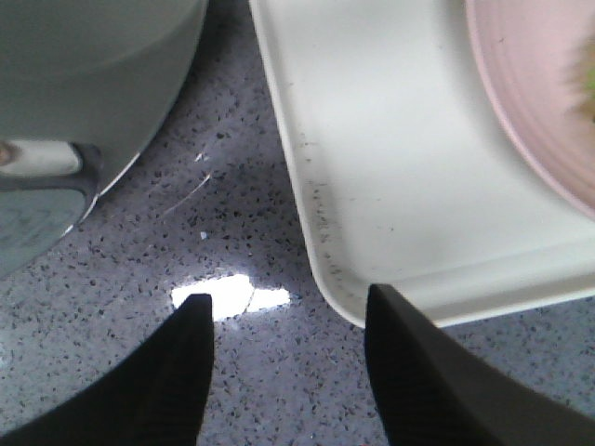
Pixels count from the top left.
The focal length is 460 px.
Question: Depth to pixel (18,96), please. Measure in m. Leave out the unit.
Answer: 0.132

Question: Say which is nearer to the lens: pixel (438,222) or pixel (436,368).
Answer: pixel (436,368)

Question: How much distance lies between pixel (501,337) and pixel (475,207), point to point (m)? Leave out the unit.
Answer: 0.058

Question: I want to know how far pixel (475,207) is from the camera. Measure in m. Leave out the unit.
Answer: 0.190

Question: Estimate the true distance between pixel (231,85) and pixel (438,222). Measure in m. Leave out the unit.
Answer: 0.106

